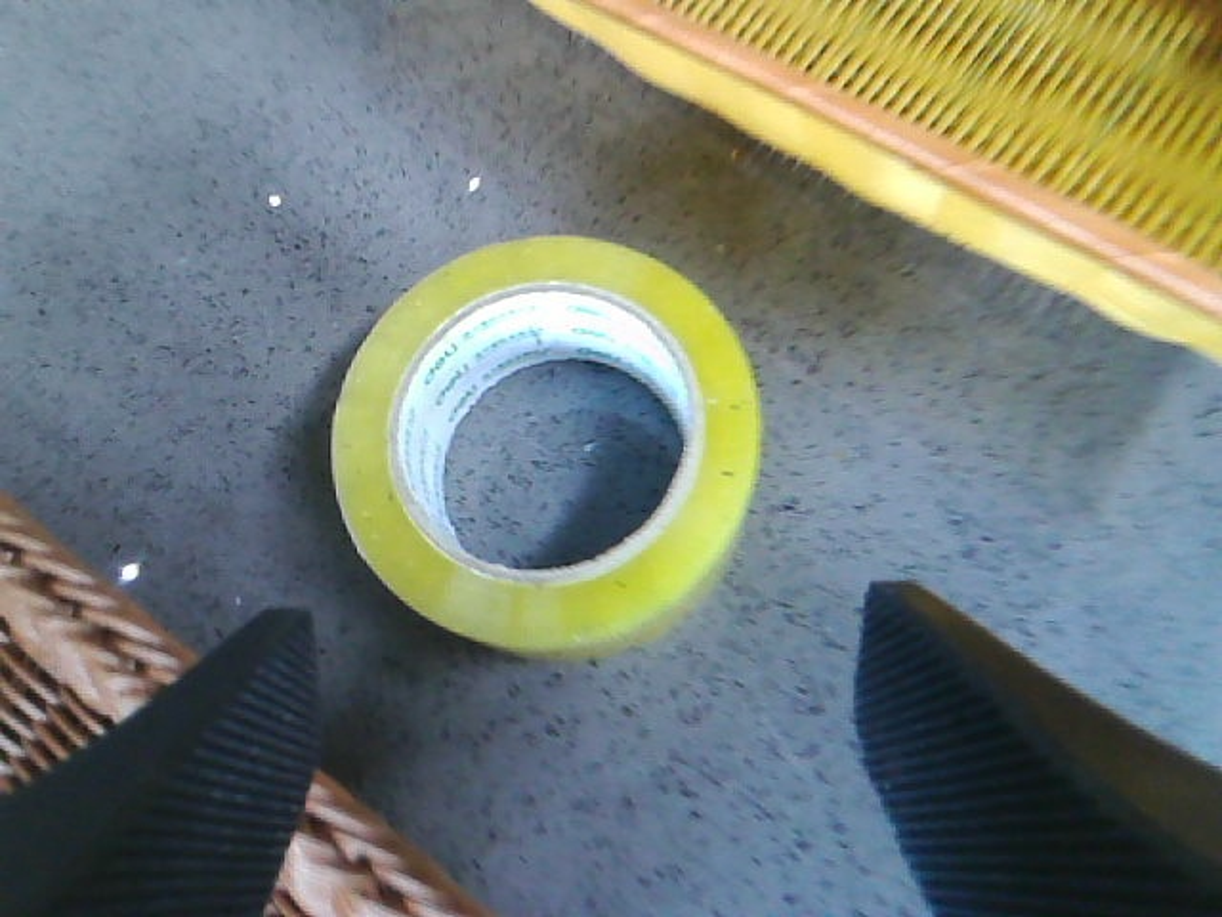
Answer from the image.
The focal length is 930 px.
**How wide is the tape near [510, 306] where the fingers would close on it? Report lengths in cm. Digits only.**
11.3

